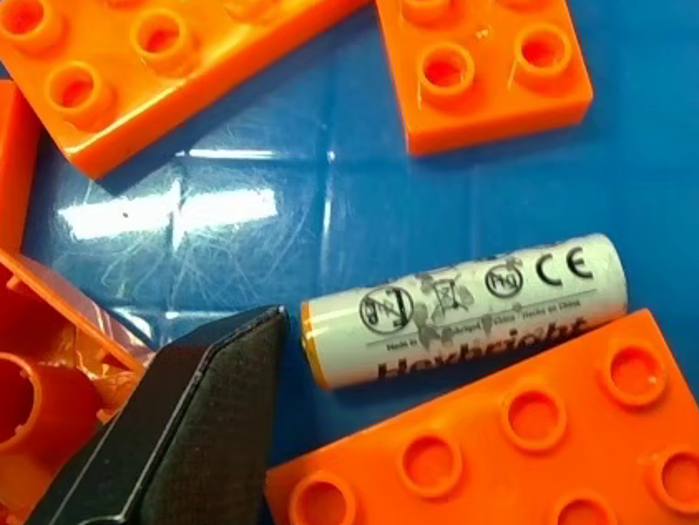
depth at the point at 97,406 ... 10 cm
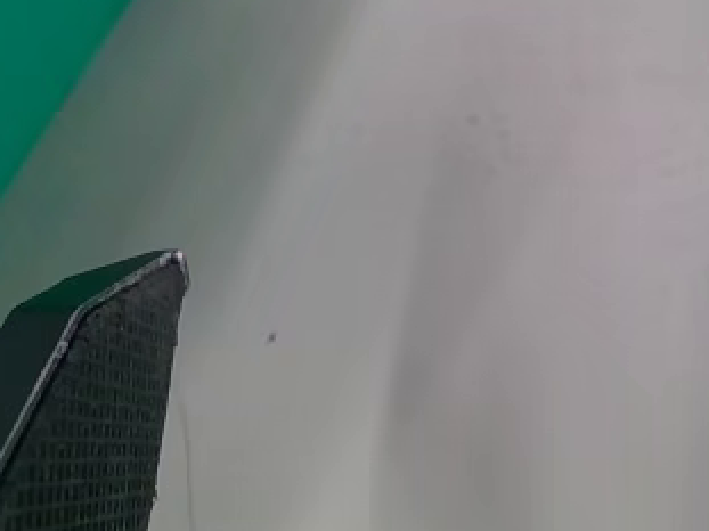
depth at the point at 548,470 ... 14 cm
